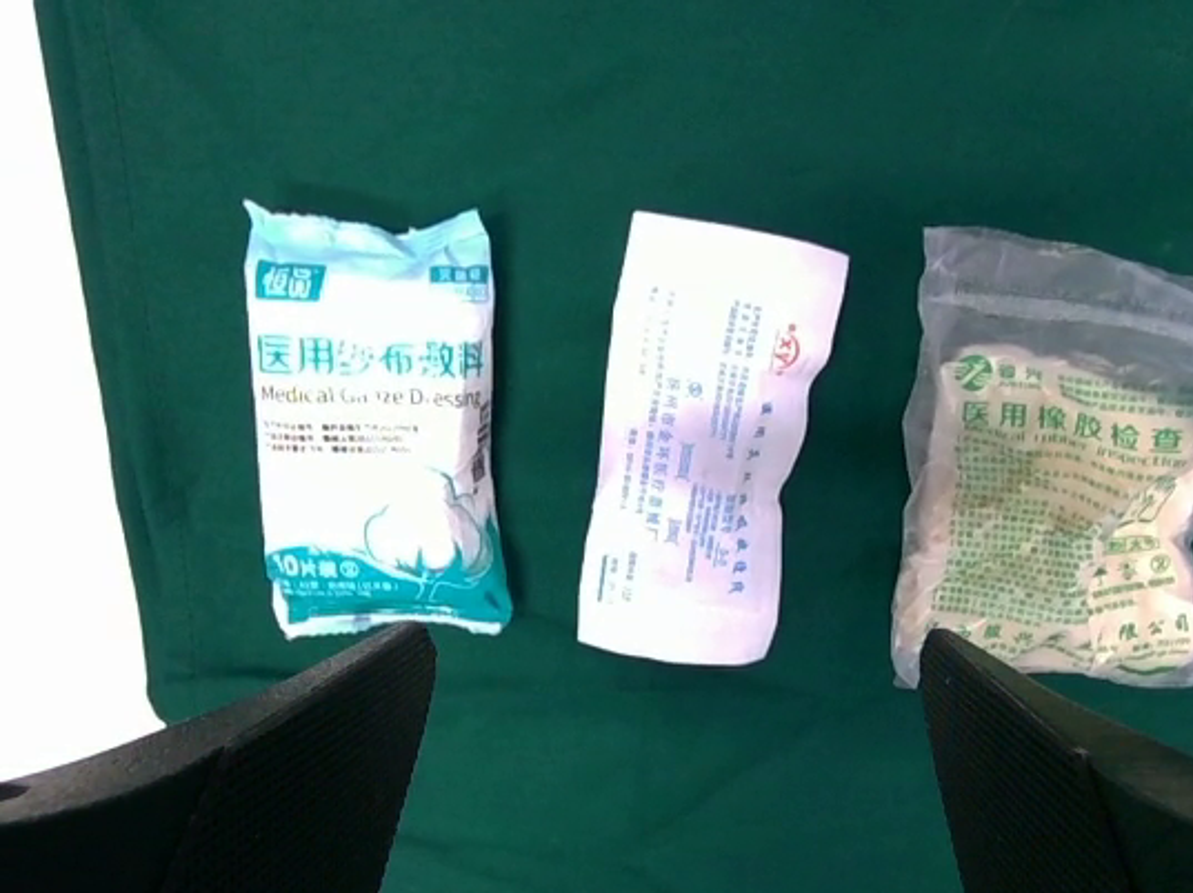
1. Please estimate the real-world length of the white packet at 723,316, taking its longest visible dimension. In mm, please. Number only.
114
2. Give me the depth of the white packet at 723,316. In mm, please. Number only.
209
3. Check whether the width of the white packet at 723,316 is under 96 millimetres. (yes/no)
yes
